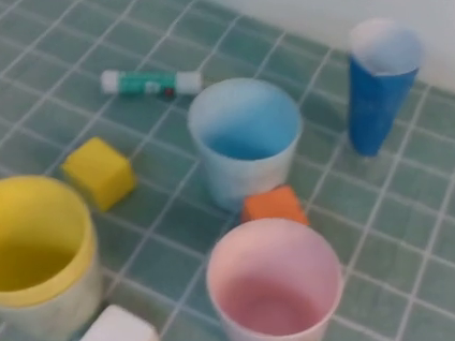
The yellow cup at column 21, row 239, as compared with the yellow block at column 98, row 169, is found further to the left in the image.
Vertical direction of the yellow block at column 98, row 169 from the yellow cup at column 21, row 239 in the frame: up
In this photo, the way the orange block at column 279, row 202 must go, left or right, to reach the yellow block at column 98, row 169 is left.
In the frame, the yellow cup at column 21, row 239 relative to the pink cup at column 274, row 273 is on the left.
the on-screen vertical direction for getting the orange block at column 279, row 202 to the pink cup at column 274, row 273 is down
